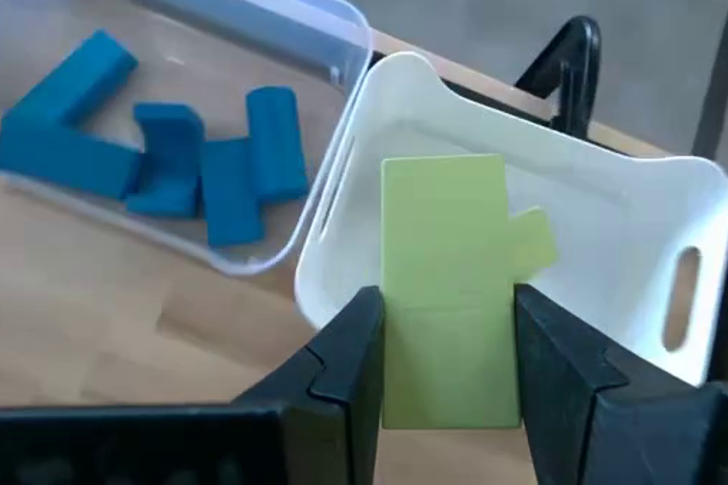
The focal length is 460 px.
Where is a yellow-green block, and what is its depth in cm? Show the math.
Position in the image: (445, 256)
Endpoints: (468, 155), (468, 428)
Size in the image = 428 - 155 = 273 px
Real size: about 5.8 cm
Depth = focal length * real size / size in the image = 460 * 5.8 / 273 = 9.8 cm
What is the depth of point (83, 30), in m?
0.289
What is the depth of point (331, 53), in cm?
28.0
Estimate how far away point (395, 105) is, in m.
0.273
